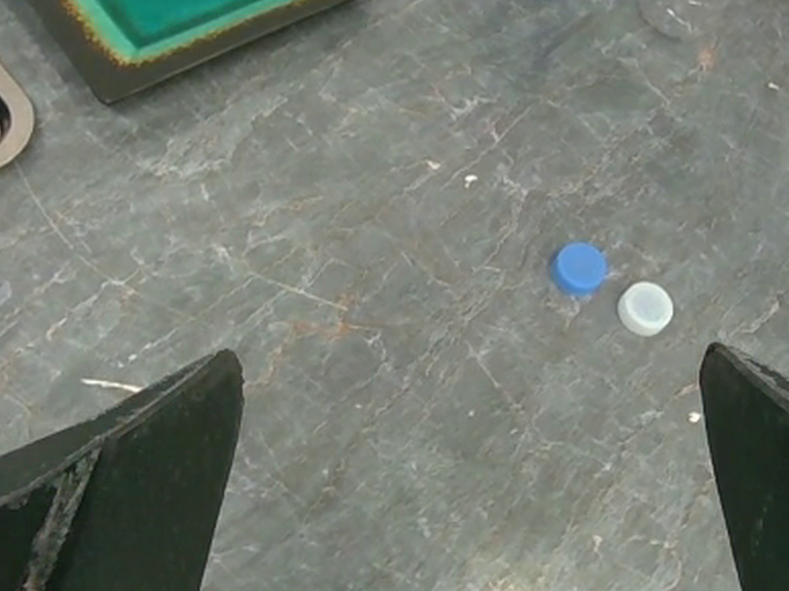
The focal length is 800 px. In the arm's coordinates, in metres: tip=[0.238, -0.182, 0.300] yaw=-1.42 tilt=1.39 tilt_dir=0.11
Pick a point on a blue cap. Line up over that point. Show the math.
Blue cap: at (580, 267)
Where the gripper would land: (359, 583)
Error right in the picture ≈ 0.122 m
Error up in the picture ≈ 0.185 m
Picture right, in the arm's axes = (cos(yaw), sin(yaw)) = (cos(-1.42), sin(-1.42)) = (0.150, -0.989)
Picture up, in the arm's axes = (-sin(yaw), cos(yaw)) = (0.989, 0.150)
Move = error right · picture right + error up · picture up = 0.122 · (0.150, -0.989) + 0.185 · (0.989, 0.150) = (0.201, -0.093) m
New position = tip + move = (0.238, -0.182) + (0.201, -0.093) = (0.439, -0.275) m
Length of the move = √(0.201² + (-0.093)²) = 0.221 m
Already lined up (within 0.02 m)? 0.221 ≥ 0.02, so no
